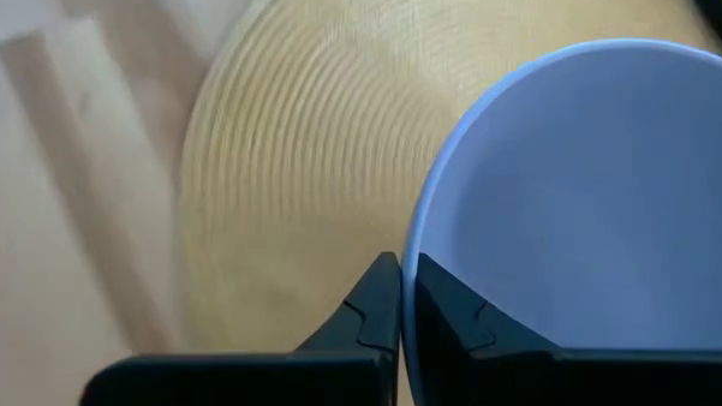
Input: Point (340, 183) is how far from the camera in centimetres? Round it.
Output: 19 centimeters
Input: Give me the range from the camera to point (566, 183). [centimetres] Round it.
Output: 13 centimeters
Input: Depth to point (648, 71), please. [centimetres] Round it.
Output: 11 centimeters
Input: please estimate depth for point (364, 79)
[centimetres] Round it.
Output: 20 centimeters
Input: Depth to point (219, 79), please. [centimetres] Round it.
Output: 19 centimeters
